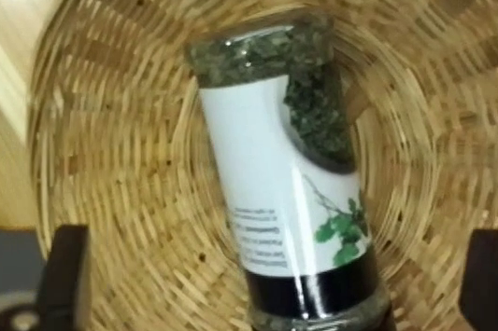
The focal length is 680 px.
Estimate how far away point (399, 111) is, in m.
0.25
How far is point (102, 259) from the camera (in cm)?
26.5
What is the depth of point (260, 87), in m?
0.21
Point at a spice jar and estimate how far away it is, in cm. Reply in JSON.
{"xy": [323, 327], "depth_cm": 22.6}
